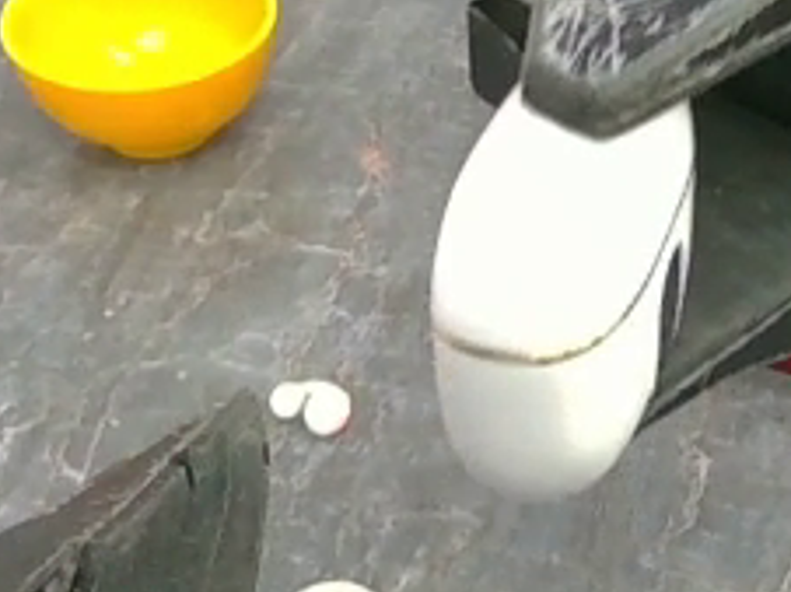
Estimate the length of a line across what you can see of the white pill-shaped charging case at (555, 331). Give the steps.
Physical size ≈ 4.1 cm
Edge pixels: (541, 497), (572, 134)
Size in pixels = sqrt((572 - 541)^2 + (497 - 134)^2) = 364 px
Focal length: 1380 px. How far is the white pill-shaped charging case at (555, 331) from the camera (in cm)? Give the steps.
Distance = focal length * physical size / size in pixels = 1380 * 4.1 / 364 = 15.5 cm
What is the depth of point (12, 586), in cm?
9.2
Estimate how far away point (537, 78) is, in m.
0.151
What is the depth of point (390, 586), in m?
0.441
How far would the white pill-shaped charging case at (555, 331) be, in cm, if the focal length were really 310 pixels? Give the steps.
Distance = focal length * physical size / size in pixels = 310 * 4.1 / 364 = 3.5 cm
